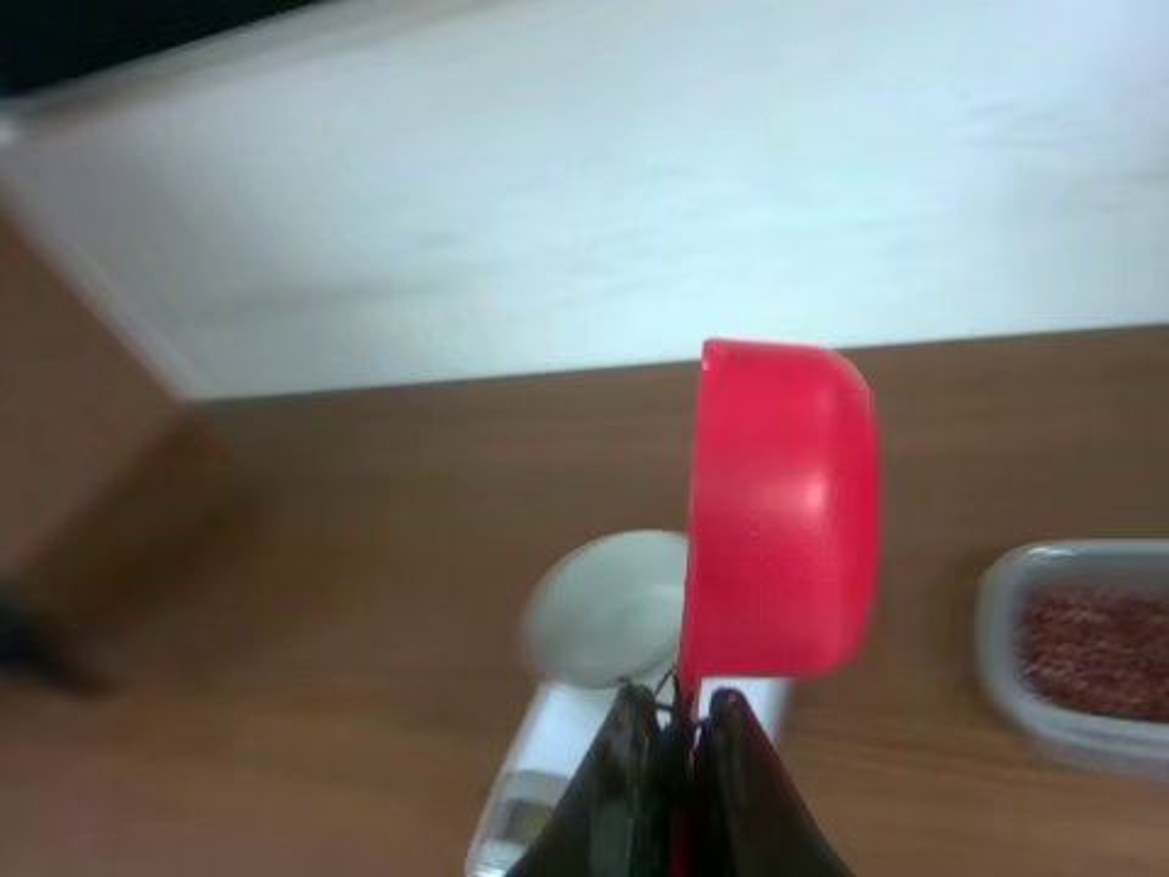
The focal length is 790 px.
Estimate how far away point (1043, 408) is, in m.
0.634
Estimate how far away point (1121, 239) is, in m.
0.634
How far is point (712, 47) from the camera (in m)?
0.615
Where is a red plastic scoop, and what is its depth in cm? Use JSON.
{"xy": [785, 466], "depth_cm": 9.1}
